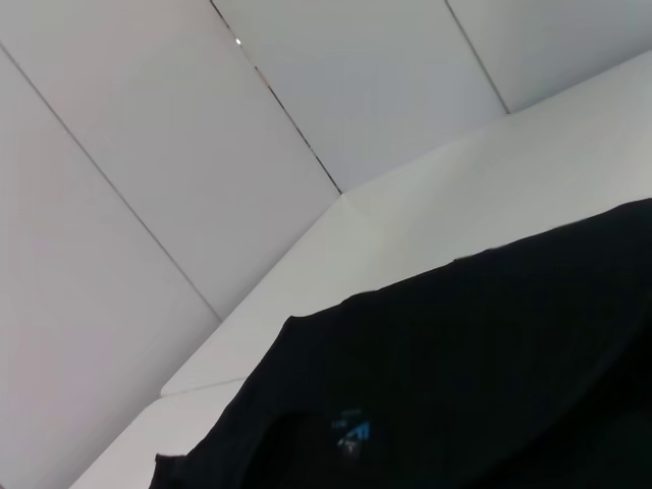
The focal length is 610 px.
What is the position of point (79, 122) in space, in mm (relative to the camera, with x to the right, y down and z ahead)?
(-391, -191, 965)

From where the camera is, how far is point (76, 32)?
990 mm

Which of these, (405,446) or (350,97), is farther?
(350,97)

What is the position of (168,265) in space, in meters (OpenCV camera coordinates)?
(-0.269, 0.032, 1.016)

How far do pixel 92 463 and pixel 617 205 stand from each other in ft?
2.500

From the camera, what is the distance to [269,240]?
45.66 inches

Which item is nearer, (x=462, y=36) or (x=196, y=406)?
(x=196, y=406)

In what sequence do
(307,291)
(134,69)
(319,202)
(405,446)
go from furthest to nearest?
(319,202) > (134,69) > (307,291) > (405,446)

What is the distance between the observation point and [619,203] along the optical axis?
0.551m

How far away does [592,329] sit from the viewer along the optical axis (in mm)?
419

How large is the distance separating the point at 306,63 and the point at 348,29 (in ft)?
0.385

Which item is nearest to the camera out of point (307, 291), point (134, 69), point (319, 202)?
point (307, 291)

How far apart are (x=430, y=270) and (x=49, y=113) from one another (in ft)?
2.079

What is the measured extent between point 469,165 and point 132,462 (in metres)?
0.615

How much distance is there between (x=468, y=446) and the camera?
1.293 feet

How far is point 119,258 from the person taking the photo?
3.166 ft

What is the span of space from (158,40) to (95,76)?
0.479 feet

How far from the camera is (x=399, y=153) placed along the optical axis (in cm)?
117.2

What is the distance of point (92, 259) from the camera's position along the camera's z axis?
93.7 centimetres

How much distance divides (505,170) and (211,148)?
0.544 m

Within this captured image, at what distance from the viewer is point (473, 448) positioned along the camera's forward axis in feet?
1.275

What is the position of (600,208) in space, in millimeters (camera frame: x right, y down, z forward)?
(243, -34, 563)

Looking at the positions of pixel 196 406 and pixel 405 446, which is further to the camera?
pixel 196 406
